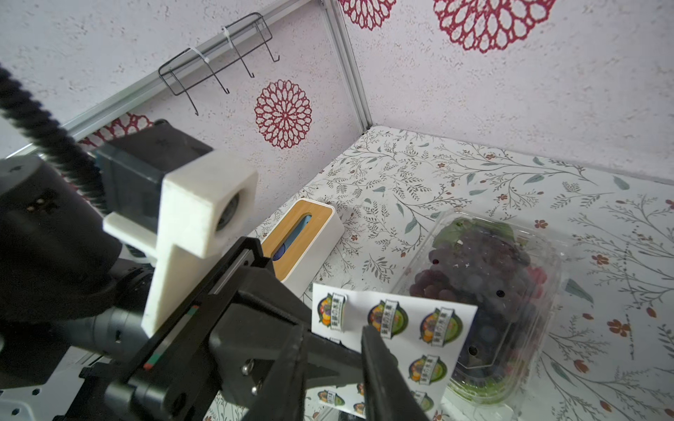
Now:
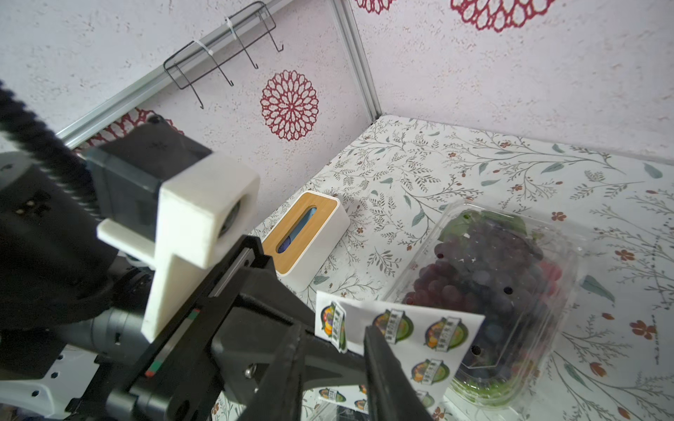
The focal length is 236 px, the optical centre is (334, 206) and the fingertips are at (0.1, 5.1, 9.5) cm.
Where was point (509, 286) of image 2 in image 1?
[501, 289]
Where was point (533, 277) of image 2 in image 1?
[522, 281]
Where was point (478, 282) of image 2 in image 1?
[472, 287]
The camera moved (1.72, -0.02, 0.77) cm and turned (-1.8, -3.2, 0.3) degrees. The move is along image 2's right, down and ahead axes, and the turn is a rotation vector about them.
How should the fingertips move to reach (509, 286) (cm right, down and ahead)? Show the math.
In image 1: (501, 289)
Lens distortion: small
Without the rotation = (501, 289) rotated by (1.8, 3.2, -0.3) degrees = (520, 283)
Shift in x = 520 - 509 = 11 px
Pixels from centre = 520 - 334 = 186 px
Depth = (focal length × move right - pixels from centre × move ahead) / shift = (236 × 1.72 - 186 × 0.77) / 11 = (405.92 - 143.22) / 11 = 262.7 / 11 = 23.9 cm
Right of the camera ≈ 17.9 cm
Down from the camera ≈ 7.6 cm
From the fingertips = (right, down, depth) - fingertips = (17.9, 7.6, 23.9) - (0.1, 5.1, 9.5) = (17.8, 2.5, 14.4) cm
Is that point where the fingertips would close? no
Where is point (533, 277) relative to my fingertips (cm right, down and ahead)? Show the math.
In image 1: (522, 281)
Lens distortion: small
Without the rotation = (522, 281) rotated by (1.8, 3.2, -0.3) degrees = (543, 275)
Shift in x = 543 - 533 = 10 px
Pixels from centre = 543 - 334 = 209 px
Depth = (focal length × move right - pixels from centre × move ahead) / shift = (236 × 1.72 - 209 × 0.77) / 10 = (405.92 - 160.93) / 10 = 244.99 / 10 = 24.5 cm
Right of the camera ≈ 20.7 cm
Down from the camera ≈ 7.0 cm
From the fingertips = (right, down, depth) - fingertips = (20.7, 7.0, 24.5) - (0.1, 5.1, 9.5) = (20.6, 1.9, 15.0) cm
Is that point where the fingertips would close? no
